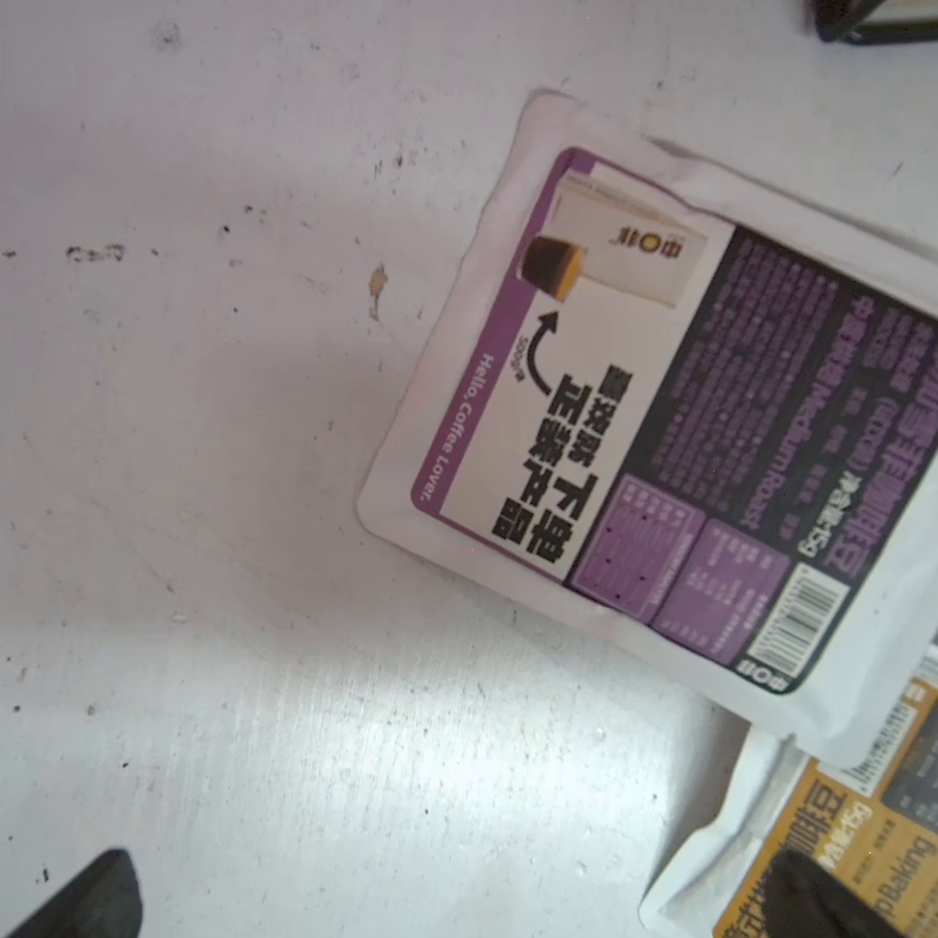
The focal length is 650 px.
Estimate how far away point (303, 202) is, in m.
0.140
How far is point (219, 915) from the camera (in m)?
0.157
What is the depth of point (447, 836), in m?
0.160
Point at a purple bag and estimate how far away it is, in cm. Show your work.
Location: (699, 426)
Opposite edges: (601, 637), (816, 207)
Span in the image = √((816 - 601)² + (637 - 207)²) = 481 px
Actual span ≈ 10.7 cm
Depth = focal length · actual span / span in the image = 650 · 10.7 / 481 = 14.5 cm
